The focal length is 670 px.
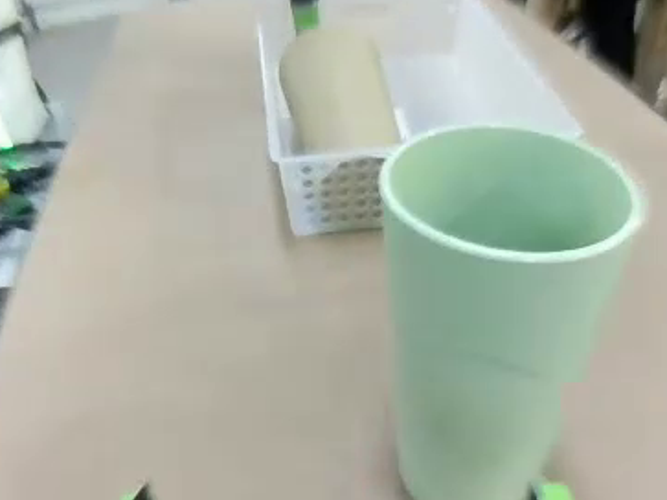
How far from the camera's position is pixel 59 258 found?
0.459 metres

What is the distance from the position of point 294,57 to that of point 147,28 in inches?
19.51

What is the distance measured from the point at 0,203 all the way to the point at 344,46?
0.531 meters

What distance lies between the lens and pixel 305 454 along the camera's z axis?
1.047 feet

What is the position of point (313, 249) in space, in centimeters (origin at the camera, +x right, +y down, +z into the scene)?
(-1.4, -0.1, 45.7)

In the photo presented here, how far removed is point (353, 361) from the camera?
1.213 ft

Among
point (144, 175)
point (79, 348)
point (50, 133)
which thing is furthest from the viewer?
point (50, 133)

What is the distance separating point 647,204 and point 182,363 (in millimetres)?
369

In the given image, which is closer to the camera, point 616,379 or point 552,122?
point 616,379

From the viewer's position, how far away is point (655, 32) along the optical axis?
6.831 ft

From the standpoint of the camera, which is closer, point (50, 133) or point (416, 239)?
point (416, 239)

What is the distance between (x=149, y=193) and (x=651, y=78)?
2169 mm

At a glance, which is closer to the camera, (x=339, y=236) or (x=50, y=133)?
(x=339, y=236)

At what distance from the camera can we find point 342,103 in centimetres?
45.0

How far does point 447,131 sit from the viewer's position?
242mm

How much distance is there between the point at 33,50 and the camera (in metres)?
3.494

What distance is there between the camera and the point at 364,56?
19.11 inches

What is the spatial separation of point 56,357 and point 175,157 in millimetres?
243

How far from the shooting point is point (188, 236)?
475mm

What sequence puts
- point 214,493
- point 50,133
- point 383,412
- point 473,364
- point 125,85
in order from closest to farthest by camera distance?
point 473,364, point 214,493, point 383,412, point 125,85, point 50,133

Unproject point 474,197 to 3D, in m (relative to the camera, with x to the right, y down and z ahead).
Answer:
(0.056, -0.021, 0.260)

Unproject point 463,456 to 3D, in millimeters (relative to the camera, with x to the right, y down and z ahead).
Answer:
(51, 80, 248)

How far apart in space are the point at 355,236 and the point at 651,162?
286 millimetres
